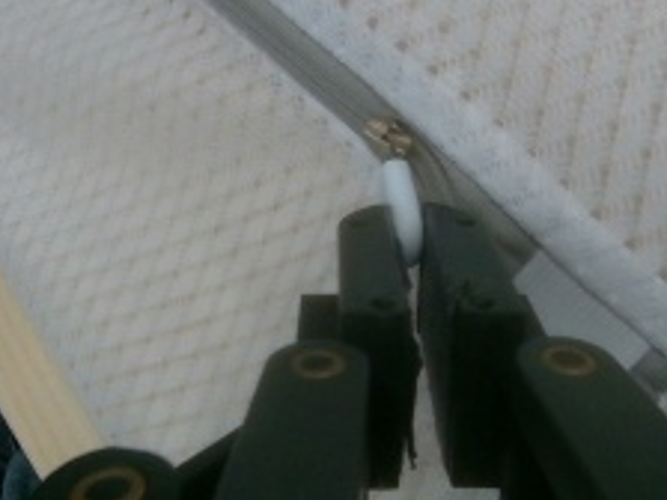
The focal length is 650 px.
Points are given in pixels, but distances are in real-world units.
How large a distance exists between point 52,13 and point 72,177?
0.050m

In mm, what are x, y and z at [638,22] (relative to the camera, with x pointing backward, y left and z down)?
(-131, -64, -48)

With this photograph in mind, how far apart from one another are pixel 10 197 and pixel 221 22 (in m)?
0.074

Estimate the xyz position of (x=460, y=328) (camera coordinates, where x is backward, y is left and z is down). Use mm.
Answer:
(-76, -15, 9)

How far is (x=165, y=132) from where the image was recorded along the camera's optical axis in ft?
0.534

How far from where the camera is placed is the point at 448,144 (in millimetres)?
129

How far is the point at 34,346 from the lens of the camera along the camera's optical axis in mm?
171

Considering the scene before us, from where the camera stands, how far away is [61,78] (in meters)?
0.174

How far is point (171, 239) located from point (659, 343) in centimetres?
10.9

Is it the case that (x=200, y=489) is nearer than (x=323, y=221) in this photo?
Yes

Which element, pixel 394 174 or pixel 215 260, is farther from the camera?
pixel 215 260

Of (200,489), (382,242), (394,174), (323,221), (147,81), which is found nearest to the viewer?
(200,489)

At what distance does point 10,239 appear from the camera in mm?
174

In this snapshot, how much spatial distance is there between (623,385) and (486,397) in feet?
0.055

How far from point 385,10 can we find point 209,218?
6.4 cm

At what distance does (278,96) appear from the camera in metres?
0.155

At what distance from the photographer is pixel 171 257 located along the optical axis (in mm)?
156

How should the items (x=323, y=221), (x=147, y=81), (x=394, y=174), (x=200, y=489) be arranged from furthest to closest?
1. (x=147, y=81)
2. (x=323, y=221)
3. (x=394, y=174)
4. (x=200, y=489)

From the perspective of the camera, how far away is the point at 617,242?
0.126 m

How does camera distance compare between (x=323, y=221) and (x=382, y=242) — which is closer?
(x=382, y=242)

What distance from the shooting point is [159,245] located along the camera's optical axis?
0.158 m

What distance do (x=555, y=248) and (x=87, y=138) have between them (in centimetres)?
12.0

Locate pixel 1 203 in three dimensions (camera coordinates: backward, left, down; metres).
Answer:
(-0.176, 0.090, -0.013)
